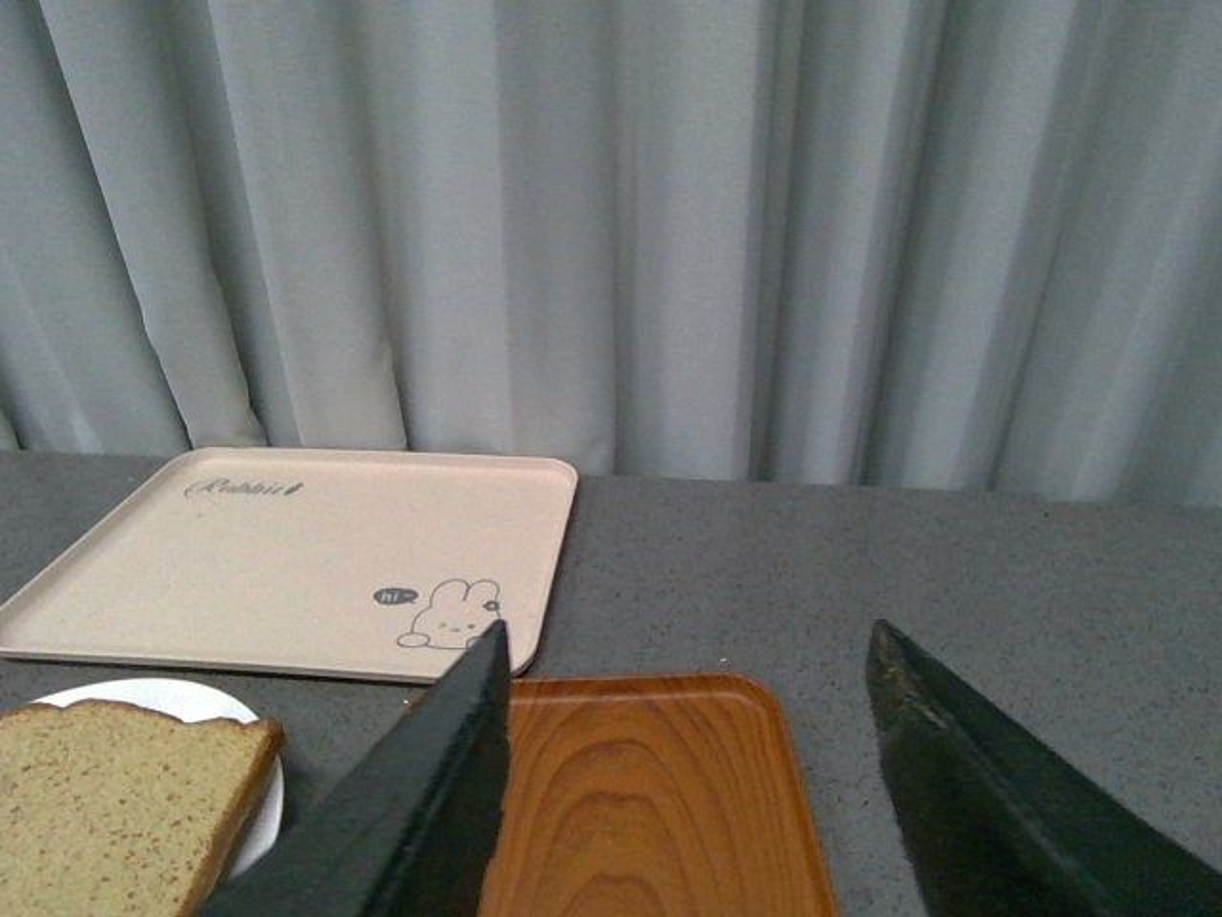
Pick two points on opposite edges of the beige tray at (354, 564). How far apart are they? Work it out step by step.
Real size ≈ 37.7 cm
Edges: (66, 552), (552, 573)
Apparent size = √((552 - 66)² + (573 - 552)²) = 486 px
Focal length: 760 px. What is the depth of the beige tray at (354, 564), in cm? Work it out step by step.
Depth = focal length × real size / apparent size = 760 × 37.7 / 486 = 59.0 cm
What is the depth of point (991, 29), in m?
0.521
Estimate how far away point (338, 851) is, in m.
0.062
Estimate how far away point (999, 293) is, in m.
0.587
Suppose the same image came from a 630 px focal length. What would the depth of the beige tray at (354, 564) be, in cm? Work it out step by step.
Depth = focal length × real size / apparent size = 630 × 37.7 / 486 = 48.9 cm
